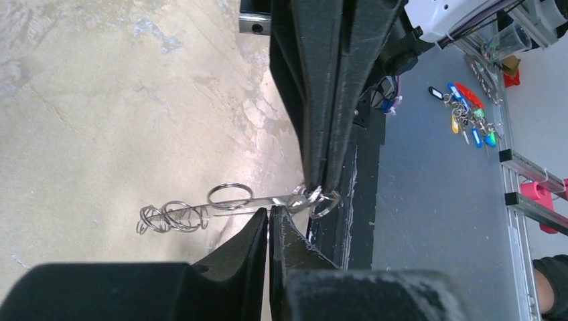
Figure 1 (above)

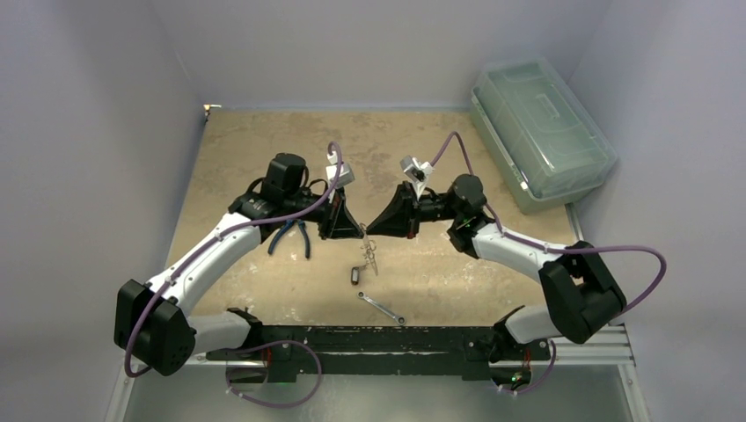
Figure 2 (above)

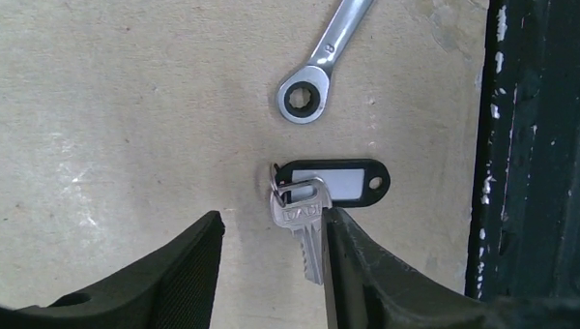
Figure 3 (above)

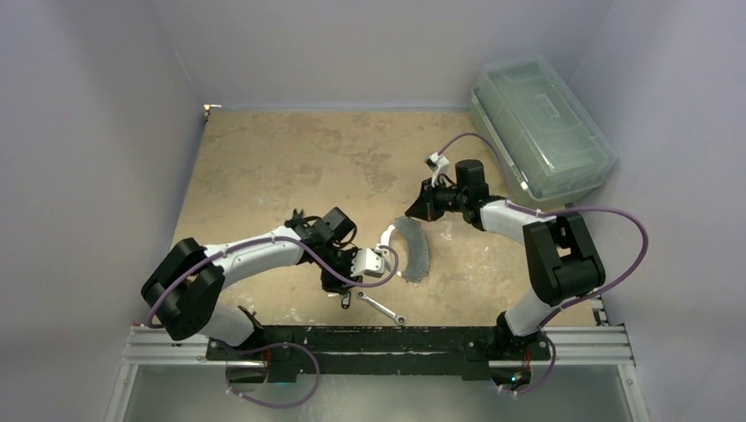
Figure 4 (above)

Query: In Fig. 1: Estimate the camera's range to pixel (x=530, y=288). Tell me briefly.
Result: The depth of pixel (x=530, y=288) is 60.4 centimeters.
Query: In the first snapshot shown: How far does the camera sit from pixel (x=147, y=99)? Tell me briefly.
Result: Pixel (x=147, y=99) lies at roughly 33.6 centimeters from the camera.
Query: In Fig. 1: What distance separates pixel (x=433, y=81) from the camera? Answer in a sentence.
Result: From where the picture was taken, pixel (x=433, y=81) is about 65.2 centimeters away.
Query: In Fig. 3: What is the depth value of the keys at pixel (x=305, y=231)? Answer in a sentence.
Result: The keys at pixel (x=305, y=231) lie at roughly 17.8 centimeters from the camera.
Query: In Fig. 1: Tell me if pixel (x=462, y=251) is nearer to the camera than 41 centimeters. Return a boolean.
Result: False
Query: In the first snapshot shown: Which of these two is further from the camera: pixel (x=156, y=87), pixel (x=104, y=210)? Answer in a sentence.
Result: Measured from the camera, the farther of pixel (x=156, y=87) and pixel (x=104, y=210) is pixel (x=156, y=87).
